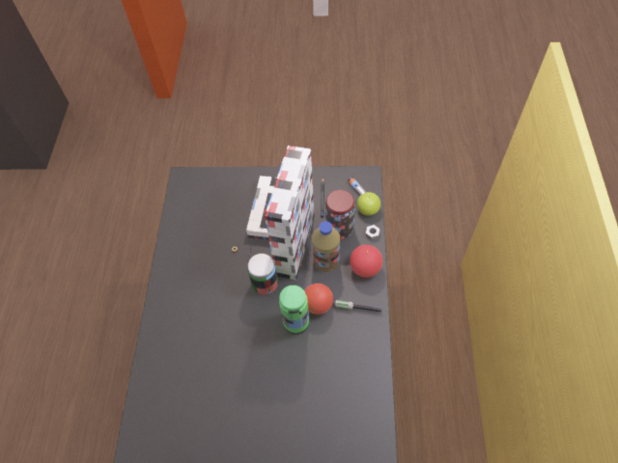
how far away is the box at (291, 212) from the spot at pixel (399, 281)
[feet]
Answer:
about 3.2 feet
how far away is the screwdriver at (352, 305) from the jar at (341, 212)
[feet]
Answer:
about 0.7 feet
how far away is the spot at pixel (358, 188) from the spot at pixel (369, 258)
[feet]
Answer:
about 0.8 feet
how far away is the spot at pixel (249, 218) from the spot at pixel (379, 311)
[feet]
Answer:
about 1.4 feet
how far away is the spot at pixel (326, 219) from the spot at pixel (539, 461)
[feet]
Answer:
about 2.5 feet
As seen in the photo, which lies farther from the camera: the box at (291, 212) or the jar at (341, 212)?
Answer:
the jar
